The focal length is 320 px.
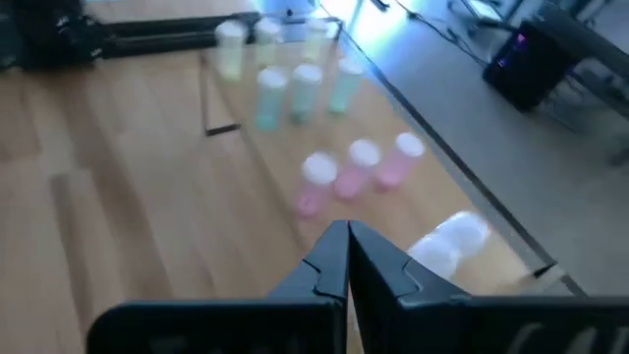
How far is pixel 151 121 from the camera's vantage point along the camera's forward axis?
486mm

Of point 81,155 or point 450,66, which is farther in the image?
point 450,66

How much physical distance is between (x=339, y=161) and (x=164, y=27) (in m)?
0.49

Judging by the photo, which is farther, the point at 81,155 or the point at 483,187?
the point at 483,187

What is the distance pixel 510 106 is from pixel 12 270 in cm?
275.2

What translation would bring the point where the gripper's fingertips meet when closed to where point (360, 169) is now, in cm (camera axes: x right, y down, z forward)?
(2.1, -2.5, 15.4)

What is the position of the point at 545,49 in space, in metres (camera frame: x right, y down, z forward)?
(1.524, -0.869, 2.140)

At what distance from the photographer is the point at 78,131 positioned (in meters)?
0.45

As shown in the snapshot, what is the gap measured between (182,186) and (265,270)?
16.5 cm

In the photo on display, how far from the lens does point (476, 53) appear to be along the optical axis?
2.71 metres

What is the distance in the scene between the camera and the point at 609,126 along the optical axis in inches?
100.63

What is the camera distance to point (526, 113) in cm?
235.7

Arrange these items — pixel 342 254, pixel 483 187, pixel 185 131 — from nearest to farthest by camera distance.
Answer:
pixel 342 254, pixel 185 131, pixel 483 187

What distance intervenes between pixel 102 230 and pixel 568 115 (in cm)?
312.0

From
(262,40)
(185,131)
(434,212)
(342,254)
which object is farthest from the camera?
(185,131)

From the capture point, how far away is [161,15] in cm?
63.7

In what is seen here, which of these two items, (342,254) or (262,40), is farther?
(262,40)

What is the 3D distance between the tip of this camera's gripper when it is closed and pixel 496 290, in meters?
0.26

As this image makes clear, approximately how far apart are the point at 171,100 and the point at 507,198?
183.3 cm

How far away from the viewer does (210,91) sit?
552 millimetres

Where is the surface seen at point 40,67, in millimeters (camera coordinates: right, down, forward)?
(-433, -170, 486)

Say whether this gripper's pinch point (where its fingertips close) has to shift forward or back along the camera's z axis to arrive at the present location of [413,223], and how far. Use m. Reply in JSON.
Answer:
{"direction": "forward", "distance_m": 0.210}

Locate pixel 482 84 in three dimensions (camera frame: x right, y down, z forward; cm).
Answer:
(124.3, -72.4, 245.1)

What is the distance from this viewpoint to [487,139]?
2067 millimetres

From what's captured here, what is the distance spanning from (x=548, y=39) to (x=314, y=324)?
2.74 meters

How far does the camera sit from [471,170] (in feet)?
6.07

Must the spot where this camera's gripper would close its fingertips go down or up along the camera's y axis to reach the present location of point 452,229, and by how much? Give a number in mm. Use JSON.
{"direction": "down", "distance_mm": 22}
